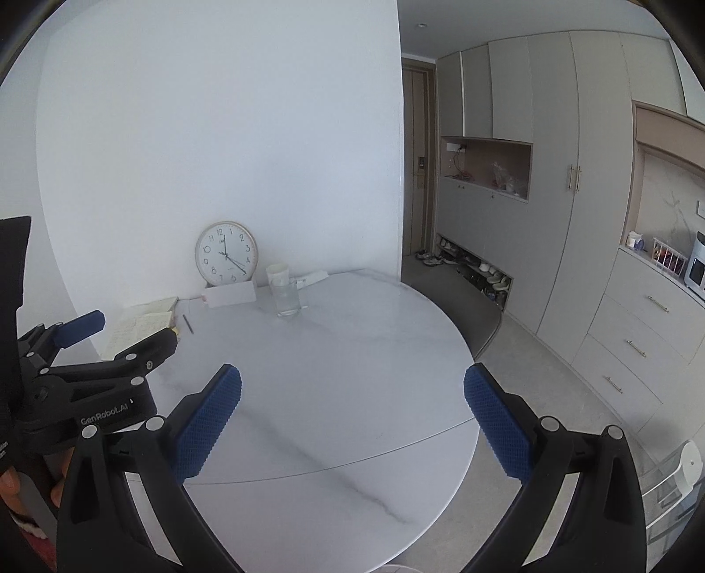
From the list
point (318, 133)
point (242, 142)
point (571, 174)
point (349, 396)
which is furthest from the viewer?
point (571, 174)

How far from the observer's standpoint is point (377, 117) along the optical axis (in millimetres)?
917

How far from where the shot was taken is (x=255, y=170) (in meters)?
0.873

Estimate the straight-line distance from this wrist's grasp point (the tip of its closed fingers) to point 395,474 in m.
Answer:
0.432

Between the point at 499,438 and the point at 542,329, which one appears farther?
the point at 542,329

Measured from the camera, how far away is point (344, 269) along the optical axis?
1.175 metres

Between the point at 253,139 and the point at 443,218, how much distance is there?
2369 mm

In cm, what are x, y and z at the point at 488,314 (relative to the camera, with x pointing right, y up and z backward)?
(40.1, -7.1, -72.4)

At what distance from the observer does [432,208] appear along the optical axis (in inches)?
113.56

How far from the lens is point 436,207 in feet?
9.278

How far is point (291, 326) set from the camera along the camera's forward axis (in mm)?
843

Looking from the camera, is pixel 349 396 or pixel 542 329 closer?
pixel 349 396

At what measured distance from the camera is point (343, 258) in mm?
1147

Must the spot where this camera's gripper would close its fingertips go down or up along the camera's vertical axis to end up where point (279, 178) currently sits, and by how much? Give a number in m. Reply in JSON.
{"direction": "up", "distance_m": 0.447}

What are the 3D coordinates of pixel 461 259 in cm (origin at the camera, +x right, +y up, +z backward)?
(111.7, 30.9, -260.5)

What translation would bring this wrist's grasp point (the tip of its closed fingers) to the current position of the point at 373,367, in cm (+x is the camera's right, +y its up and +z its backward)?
(5.4, -16.2, -54.6)

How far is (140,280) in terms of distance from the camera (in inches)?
34.81

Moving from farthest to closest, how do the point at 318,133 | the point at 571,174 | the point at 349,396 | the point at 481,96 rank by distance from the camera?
the point at 481,96
the point at 571,174
the point at 318,133
the point at 349,396

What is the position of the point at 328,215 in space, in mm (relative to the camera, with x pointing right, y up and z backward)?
(-94, 294, -1040)

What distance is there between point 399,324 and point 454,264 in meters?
2.092

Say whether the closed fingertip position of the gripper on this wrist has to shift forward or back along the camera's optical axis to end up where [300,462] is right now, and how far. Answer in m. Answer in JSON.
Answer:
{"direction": "forward", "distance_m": 0.319}

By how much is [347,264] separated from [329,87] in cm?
74.2

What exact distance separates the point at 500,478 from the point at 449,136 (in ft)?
9.106

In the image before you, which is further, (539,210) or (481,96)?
(481,96)

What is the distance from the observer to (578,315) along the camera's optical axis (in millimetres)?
1324

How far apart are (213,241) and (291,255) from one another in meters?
0.319

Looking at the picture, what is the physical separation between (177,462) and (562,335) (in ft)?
6.939
